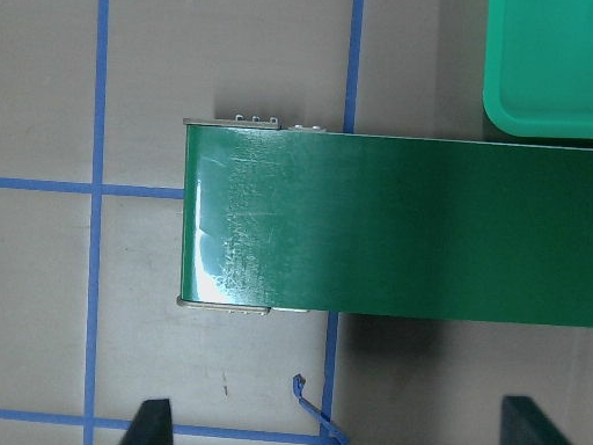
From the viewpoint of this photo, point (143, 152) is 52 centimetres away.
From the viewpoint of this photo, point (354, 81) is 50 centimetres away.
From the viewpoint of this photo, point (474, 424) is 54 centimetres away.
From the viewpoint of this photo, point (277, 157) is 44 centimetres away.
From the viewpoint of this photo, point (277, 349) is 54 centimetres away.
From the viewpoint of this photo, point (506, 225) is 44 centimetres away.
